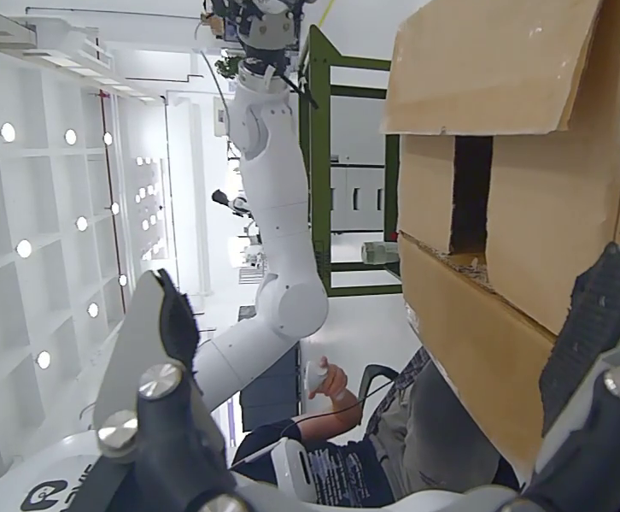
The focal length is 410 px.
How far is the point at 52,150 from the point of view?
20.999ft

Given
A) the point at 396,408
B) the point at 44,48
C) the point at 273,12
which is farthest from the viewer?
the point at 44,48

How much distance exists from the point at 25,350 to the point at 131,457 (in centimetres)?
663.2

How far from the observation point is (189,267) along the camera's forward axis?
763.5 cm

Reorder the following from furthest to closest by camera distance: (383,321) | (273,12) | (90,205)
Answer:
(90,205) → (383,321) → (273,12)

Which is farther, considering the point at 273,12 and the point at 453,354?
the point at 273,12

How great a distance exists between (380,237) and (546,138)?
2082 mm

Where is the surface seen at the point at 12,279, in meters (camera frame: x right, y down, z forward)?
(-3.638, 0.293, 5.575)

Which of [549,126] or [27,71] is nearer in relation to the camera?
[549,126]

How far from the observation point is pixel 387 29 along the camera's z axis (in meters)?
2.54

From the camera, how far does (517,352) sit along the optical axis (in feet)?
0.88

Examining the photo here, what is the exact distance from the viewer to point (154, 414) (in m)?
0.08

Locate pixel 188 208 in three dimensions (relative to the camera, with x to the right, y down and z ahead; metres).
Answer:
(-2.118, -0.809, 7.544)

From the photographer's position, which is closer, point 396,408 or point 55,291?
point 396,408

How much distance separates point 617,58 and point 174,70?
26.007ft

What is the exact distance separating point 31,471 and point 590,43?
0.52 m

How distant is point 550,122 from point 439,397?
2.396ft

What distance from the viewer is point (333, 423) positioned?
1102 millimetres

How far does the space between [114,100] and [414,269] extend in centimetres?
829.8

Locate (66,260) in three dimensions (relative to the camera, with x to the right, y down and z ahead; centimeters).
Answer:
(-355.8, 6.3, 660.1)

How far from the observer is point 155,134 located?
741.9cm

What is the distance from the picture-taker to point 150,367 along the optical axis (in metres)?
0.09

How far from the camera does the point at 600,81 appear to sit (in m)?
0.17
